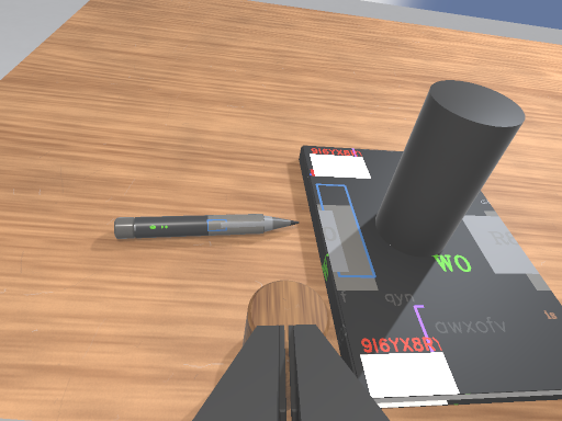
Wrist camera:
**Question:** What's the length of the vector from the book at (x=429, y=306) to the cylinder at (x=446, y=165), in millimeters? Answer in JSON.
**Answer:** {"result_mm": 74}

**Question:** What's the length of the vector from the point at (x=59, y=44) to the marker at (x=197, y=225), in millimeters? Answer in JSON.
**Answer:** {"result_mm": 300}

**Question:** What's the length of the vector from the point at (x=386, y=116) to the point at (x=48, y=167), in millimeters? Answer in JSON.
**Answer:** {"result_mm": 288}

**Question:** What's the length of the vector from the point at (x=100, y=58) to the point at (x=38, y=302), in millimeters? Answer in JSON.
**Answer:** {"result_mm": 281}

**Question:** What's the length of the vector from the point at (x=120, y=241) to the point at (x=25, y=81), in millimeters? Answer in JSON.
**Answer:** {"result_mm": 211}

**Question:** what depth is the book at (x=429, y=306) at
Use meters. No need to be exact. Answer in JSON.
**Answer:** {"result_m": 0.20}

